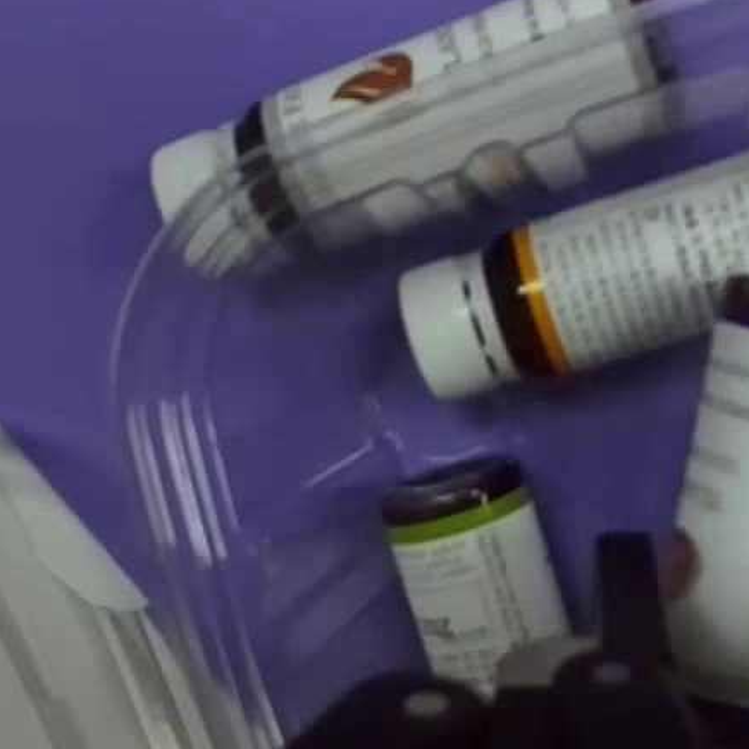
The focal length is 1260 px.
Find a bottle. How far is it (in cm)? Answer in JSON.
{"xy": [589, 286], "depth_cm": 18.1}
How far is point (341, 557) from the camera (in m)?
0.216
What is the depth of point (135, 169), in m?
0.206
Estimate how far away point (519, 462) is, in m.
0.207
